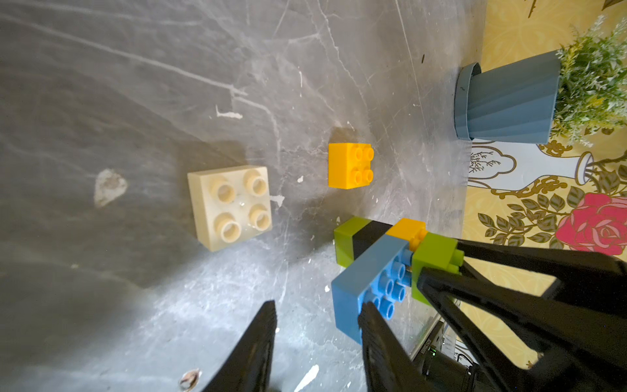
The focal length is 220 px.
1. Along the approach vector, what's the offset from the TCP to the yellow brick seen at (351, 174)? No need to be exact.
Around 8 centimeters.
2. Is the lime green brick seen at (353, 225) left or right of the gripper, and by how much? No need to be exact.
3 centimeters to the right.
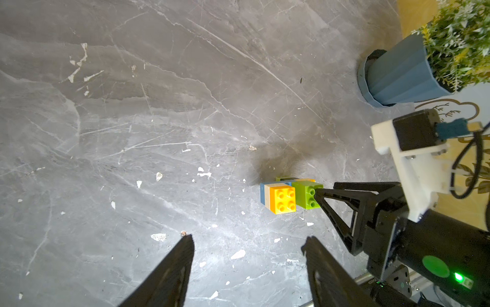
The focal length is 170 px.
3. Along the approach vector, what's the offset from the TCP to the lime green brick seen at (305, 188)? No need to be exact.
Around 14 centimeters.
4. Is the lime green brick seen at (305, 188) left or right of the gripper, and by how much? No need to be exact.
9 centimeters to the right.
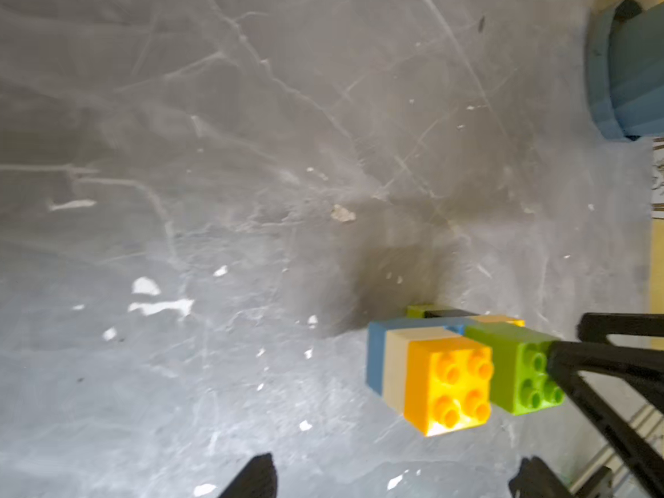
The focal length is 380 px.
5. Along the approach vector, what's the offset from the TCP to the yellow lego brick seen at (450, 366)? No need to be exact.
Around 6 centimeters.
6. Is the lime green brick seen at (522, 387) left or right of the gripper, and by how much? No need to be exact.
6 centimeters to the right.
